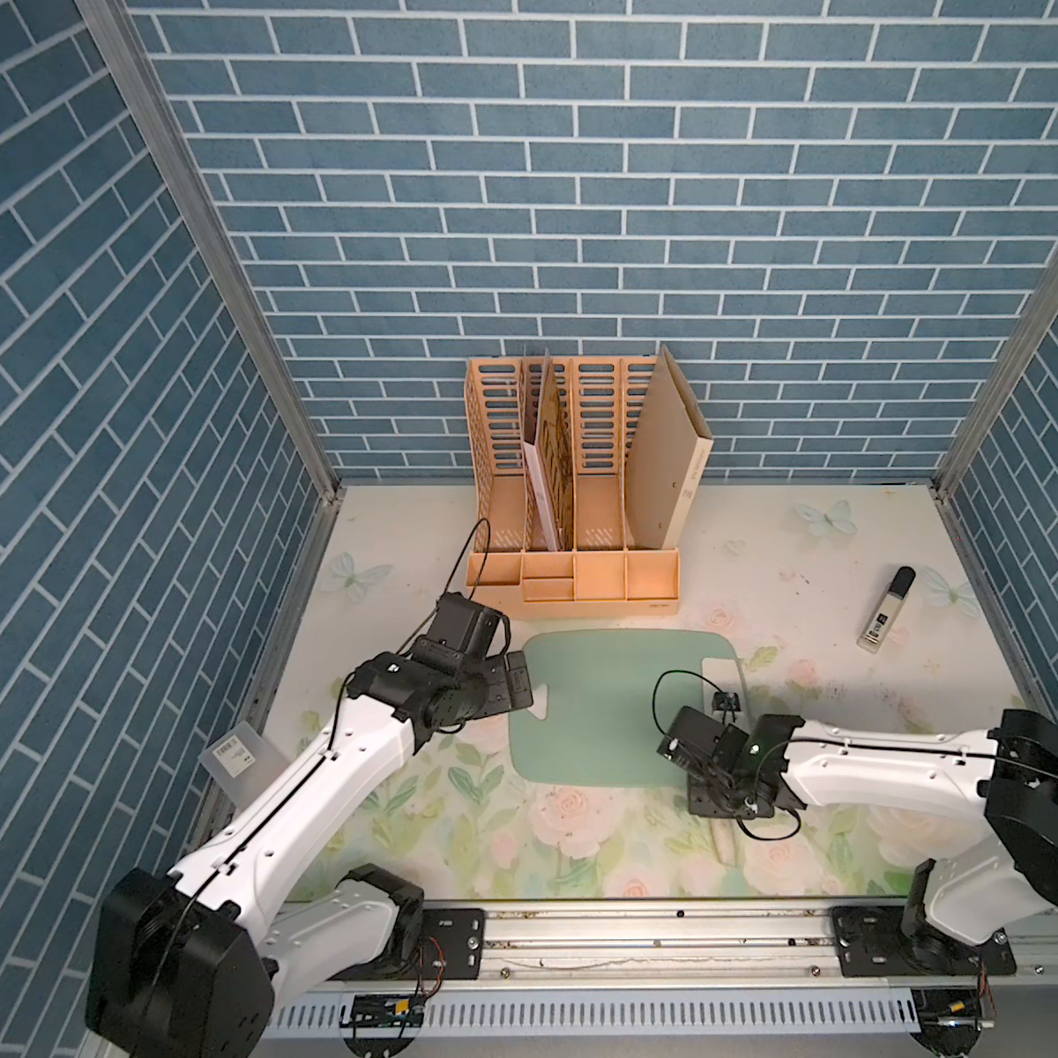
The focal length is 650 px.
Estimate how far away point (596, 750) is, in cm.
90.0
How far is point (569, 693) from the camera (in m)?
0.957
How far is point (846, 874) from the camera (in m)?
0.807
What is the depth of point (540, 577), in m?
1.030
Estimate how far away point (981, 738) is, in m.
0.492
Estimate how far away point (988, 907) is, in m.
0.569
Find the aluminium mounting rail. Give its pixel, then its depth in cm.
(751, 978), 74.2 cm
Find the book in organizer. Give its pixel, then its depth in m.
(547, 460), 0.911 m
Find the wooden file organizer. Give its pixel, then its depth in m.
(551, 491), 0.952 m
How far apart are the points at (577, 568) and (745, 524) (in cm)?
34.3
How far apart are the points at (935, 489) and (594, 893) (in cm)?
96.3
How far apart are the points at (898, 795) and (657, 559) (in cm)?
54.8
